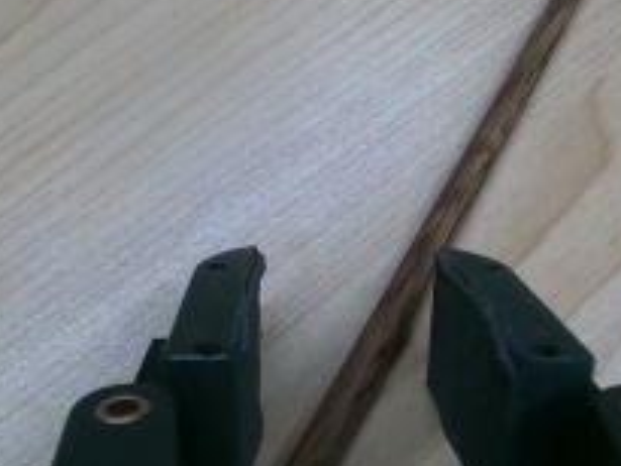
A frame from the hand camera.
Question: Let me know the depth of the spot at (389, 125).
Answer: about 0.128 metres

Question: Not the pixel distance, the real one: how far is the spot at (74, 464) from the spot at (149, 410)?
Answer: about 0.010 metres

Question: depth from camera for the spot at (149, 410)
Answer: about 0.066 metres

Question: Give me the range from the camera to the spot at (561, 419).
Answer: about 0.070 metres

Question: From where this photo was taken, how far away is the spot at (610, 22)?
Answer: about 0.139 metres

